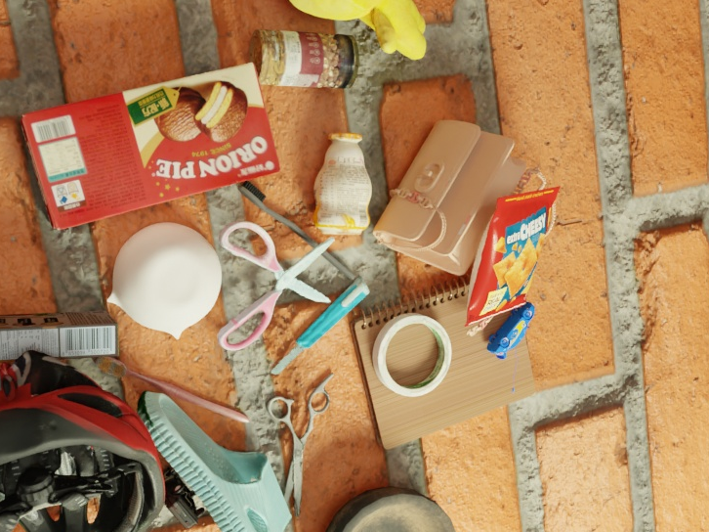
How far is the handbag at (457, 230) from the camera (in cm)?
103.0
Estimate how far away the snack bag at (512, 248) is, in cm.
97.6
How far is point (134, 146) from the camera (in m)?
0.867
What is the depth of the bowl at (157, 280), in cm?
92.6
